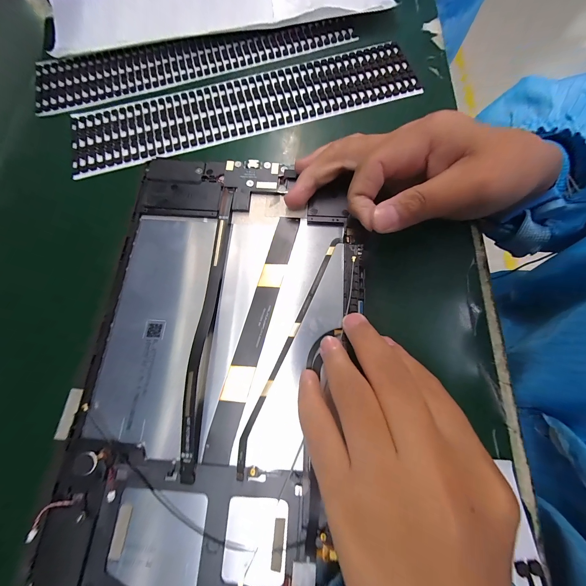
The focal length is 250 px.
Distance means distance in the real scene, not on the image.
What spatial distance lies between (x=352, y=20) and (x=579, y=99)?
7.92 inches

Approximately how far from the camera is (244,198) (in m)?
0.164

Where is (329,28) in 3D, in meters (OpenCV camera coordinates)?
(0.036, -0.258, 0.244)

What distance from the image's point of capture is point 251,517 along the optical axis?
117 mm

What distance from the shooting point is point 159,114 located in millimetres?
219

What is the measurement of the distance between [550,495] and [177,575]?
207 millimetres

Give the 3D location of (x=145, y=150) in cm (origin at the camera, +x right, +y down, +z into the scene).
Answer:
(-12.3, -11.9, 20.8)

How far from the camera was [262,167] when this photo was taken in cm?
17.0

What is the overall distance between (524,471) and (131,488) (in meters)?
0.209

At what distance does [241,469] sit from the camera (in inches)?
4.79

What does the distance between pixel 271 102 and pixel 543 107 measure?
193 millimetres

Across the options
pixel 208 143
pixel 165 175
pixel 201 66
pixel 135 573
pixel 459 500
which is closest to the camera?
pixel 459 500

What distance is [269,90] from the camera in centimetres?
22.4

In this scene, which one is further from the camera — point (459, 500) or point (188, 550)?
point (188, 550)

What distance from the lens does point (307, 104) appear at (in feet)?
0.719

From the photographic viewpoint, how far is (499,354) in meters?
0.159

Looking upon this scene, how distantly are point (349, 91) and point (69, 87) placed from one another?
257 millimetres

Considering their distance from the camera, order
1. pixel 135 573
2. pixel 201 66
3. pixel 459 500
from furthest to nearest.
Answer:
pixel 201 66, pixel 135 573, pixel 459 500

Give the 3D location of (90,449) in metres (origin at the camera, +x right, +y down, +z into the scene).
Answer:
(-0.100, 0.078, 0.124)

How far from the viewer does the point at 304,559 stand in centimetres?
11.1

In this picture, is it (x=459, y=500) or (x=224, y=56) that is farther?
(x=224, y=56)

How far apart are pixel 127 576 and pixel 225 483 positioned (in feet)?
0.179

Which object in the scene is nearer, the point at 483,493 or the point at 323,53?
the point at 483,493
